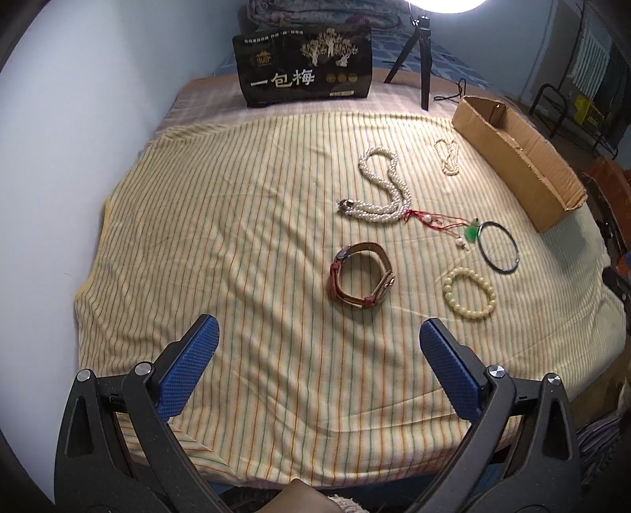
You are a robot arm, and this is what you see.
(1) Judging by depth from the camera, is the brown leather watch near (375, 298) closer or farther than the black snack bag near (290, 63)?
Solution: closer
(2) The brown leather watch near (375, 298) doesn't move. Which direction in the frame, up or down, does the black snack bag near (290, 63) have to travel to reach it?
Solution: down
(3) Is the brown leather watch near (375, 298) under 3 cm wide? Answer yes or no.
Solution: No
